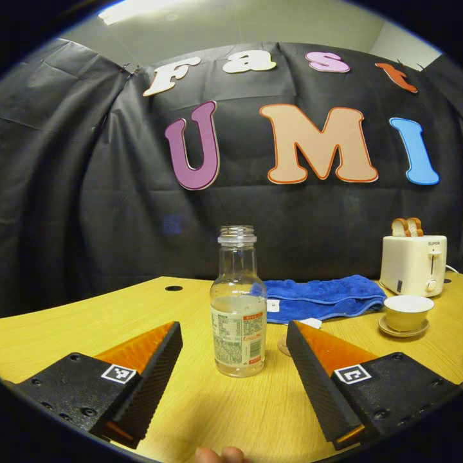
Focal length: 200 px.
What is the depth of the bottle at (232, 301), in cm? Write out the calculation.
True size ≈ 5.7 cm
Edges: (210, 302), (266, 300)
Size in the image = √((266 − 210)² + (302 − 300)²) = 56 px
Distance = focal length × true size ÷ size in the image = 200 × 5.7 ÷ 56 = 20.4 cm
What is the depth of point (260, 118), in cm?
59.5
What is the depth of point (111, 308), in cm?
39.6
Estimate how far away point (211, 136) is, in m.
0.639
